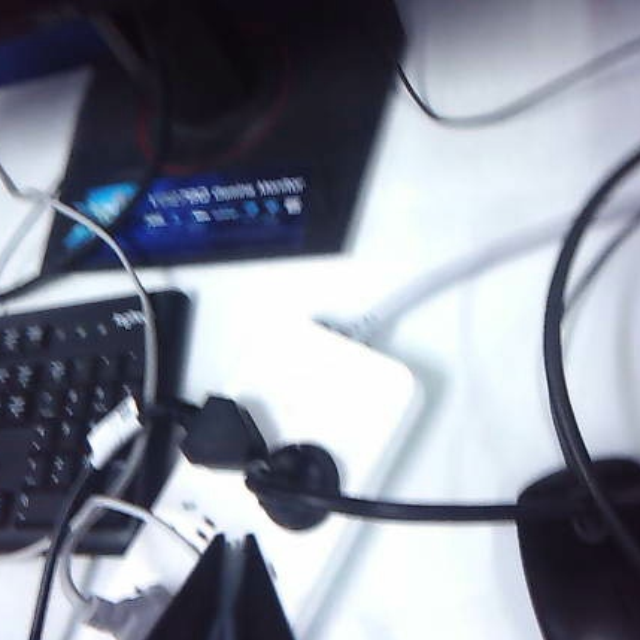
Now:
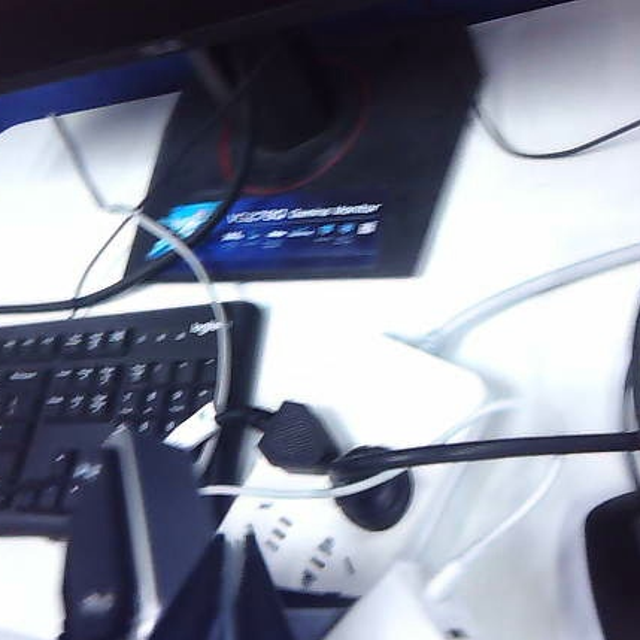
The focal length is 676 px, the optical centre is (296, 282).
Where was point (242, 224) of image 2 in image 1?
[164, 205]
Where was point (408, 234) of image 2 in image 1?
[334, 209]
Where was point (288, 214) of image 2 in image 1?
[212, 193]
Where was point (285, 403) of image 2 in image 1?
[210, 398]
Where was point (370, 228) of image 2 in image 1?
[298, 207]
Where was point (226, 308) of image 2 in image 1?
[150, 296]
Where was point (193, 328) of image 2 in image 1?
[116, 321]
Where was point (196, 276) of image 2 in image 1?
[117, 264]
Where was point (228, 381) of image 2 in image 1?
[156, 374]
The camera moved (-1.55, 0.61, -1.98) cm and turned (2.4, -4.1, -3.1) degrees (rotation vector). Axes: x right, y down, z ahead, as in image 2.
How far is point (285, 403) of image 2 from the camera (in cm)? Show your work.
Same point in image 1: (210, 398)
Lens distortion: small
With the camera's turn undone = (210, 398) rotated by (-2.4, 4.1, 3.1) degrees = (251, 423)
Disparity in x = 251 - 285 = -34 px
Pixels from centre = 251 - 296 = -45 px
Depth = (focal length · move right - pixels from centre · move ahead) / disparity = (676 · (-1.55) - (-45) · (-1.98)) / (-34) = (-1047.8 - 89.1) / (-34) = -1136.9 / (-34) = 33.4 cm
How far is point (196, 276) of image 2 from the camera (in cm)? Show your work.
Same point in image 1: (117, 264)
Lens distortion: small
With the camera's turn undone = (117, 264) rotated by (-2.4, 4.1, 3.1) degrees = (168, 284)
Disparity in x = 168 - 196 = -28 px
Pixels from centre = 168 - 296 = -128 px
Depth = (focal length · move right - pixels from centre · move ahead) / disparity = (676 · (-1.55) - (-128) · (-1.98)) / (-28) = (-1047.8 - 253.44) / (-28) = -1301.24 / (-28) = 46.5 cm
